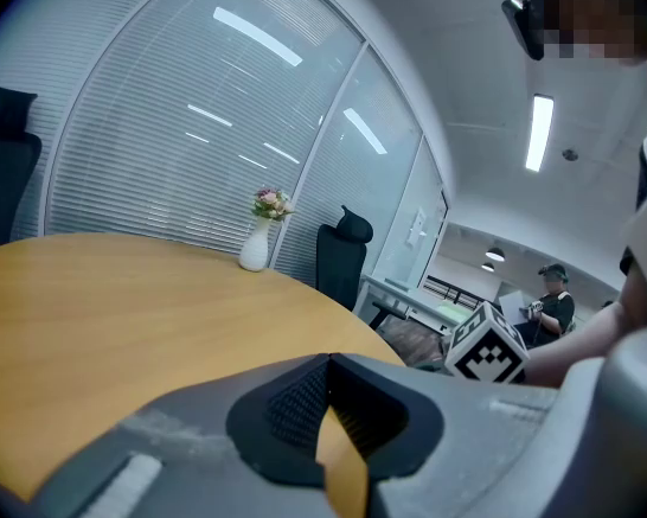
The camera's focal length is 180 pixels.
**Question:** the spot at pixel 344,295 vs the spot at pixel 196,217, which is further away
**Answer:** the spot at pixel 344,295

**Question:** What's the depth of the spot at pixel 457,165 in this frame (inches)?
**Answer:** 102.3 in

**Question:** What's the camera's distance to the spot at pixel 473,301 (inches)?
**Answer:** 112.9 in

